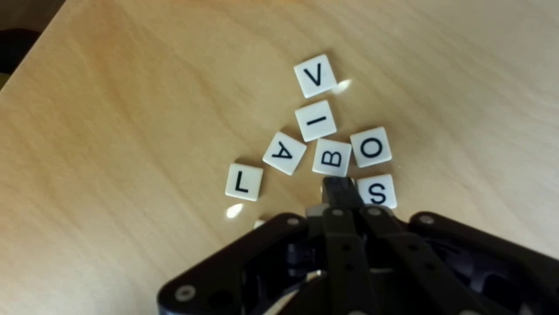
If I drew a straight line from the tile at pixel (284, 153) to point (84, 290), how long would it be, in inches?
Looks like 5.8 inches.
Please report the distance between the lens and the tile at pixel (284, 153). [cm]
I'd say 17.5 centimeters.
